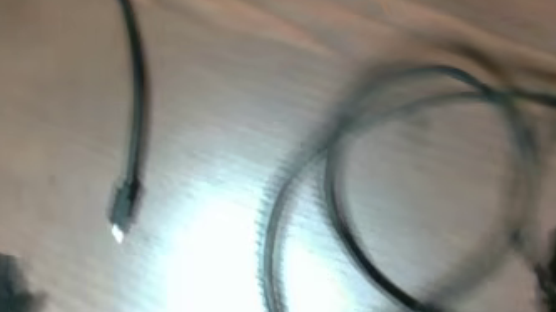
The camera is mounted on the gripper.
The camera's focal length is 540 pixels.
Can you tell how far the spot at pixel [17, 70] is from the camera in cm? Leave out the unit.

28.9

how far is it the spot at pixel [17, 70] to the spot at pixel [212, 0]
Measure in cm. Leave out the unit.

11.9

what is distance of the spot at pixel [212, 0] to the camera
Measure in cm. Leave out the unit.

25.6

Along the viewing direction, how far away is the spot at pixel [161, 172] in cm? Leave out the unit.

28.0

I need the actual distance from the spot at pixel [104, 167] to the spot at pixel [161, 172], not the on-screen one. Measure in cm. Leave out the unit.

3.3

distance camera the spot at pixel [399, 251]
Measure in cm. Leave out the unit.

25.8

Estimate the camera's range to the spot at pixel [142, 237]. Measure in cm. Leave out the unit.

28.9

What's the 3D distance the spot at pixel [399, 251] to the spot at pixel [142, 237] in cm? Leave out the unit.

13.1

